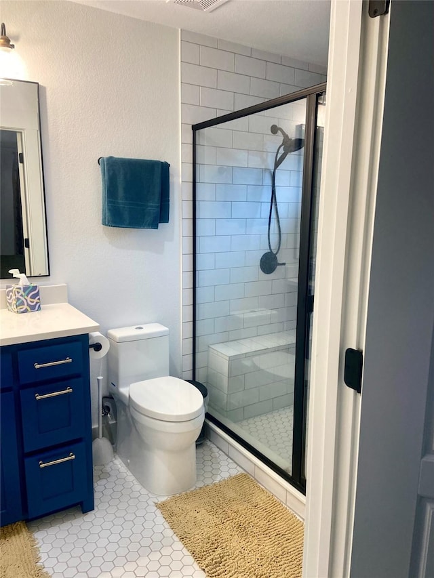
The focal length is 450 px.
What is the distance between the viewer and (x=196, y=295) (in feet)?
9.18

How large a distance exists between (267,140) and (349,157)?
4.54ft

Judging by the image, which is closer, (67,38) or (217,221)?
(67,38)

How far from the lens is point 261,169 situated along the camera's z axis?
235 cm

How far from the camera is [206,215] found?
2662 millimetres

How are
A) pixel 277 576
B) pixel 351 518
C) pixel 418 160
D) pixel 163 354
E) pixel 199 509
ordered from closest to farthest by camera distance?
1. pixel 418 160
2. pixel 351 518
3. pixel 277 576
4. pixel 199 509
5. pixel 163 354

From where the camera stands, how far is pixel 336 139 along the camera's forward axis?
0.99m

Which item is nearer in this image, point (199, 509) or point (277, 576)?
point (277, 576)

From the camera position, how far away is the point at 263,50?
277 centimetres

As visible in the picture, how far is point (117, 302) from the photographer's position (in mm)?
2543

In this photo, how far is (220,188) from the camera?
2566mm

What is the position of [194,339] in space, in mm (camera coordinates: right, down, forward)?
(-140, 324, 2838)

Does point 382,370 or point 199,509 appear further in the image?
point 199,509

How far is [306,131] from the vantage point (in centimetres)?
188

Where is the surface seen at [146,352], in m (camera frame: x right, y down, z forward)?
(-0.40, 0.36, 2.51)

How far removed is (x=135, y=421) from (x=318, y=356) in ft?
4.74

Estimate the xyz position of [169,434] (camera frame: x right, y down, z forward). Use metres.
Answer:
(-0.22, 0.69, 2.11)

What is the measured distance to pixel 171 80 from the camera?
2512 millimetres

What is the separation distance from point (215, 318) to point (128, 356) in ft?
1.90

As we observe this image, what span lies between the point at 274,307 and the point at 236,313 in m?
0.30

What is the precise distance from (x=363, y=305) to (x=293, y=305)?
1.15m

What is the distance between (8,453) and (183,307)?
4.21ft

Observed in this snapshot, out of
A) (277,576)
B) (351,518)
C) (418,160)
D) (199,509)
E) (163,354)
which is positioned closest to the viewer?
(418,160)
